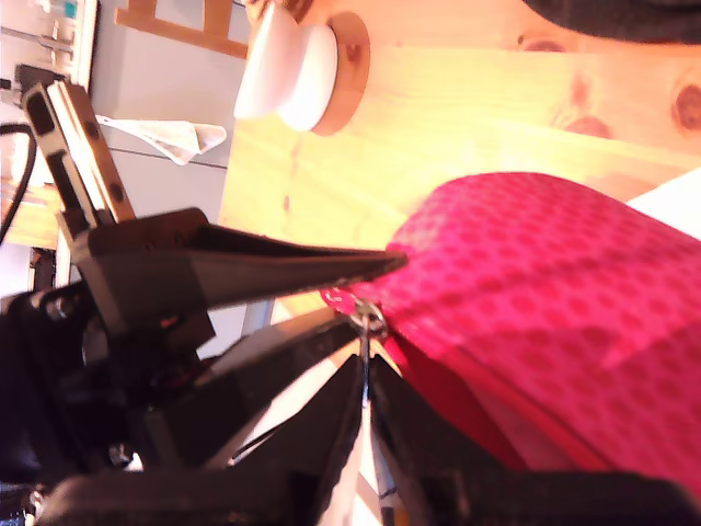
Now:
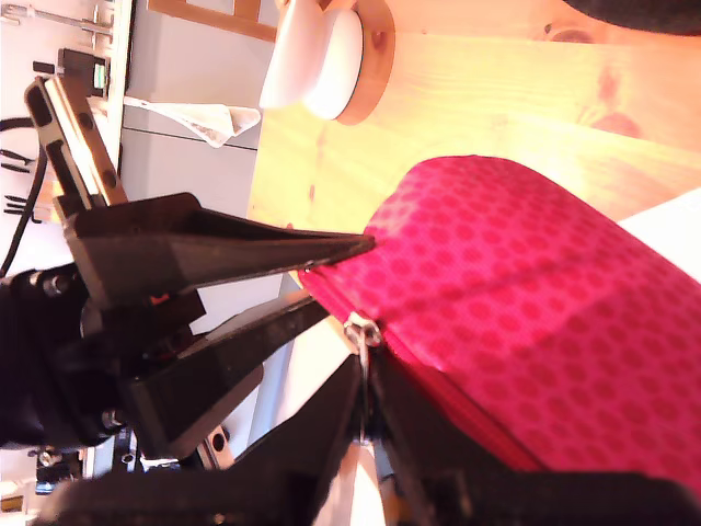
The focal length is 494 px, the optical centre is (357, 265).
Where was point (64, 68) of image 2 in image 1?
[21, 84]
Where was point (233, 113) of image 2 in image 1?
[199, 130]
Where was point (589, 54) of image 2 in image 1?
[561, 62]
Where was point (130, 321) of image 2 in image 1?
moved
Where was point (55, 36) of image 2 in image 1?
[12, 52]
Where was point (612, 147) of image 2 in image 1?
[586, 148]
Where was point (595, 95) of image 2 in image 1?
[567, 100]
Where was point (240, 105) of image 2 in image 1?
[205, 123]
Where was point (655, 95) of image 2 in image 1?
[625, 99]
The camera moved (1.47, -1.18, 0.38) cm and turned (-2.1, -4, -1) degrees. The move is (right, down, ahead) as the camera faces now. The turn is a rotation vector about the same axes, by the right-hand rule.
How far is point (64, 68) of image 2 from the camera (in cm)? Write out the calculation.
In image 1: (21, 84)
Lens distortion: small
With the camera's turn undone = (21, 84) rotated by (2.1, 4, 1) degrees = (68, 66)
Disparity in x = 68 - 64 = 4 px, too small to triangulate
Depth ≈ 193.9 cm
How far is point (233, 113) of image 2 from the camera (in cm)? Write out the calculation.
In image 1: (199, 130)
Lens distortion: small
With the camera's turn undone = (199, 130) rotated by (2.1, 4, 1) degrees = (237, 111)
Disparity in x = 237 - 233 = 4 px, too small to triangulate
Depth ≈ 213.1 cm
